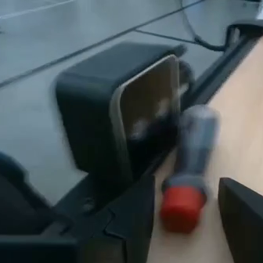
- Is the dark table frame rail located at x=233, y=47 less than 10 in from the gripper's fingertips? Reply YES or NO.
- YES.
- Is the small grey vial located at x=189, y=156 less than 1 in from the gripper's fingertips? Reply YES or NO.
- YES.
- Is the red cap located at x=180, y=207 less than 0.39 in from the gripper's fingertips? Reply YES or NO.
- NO.
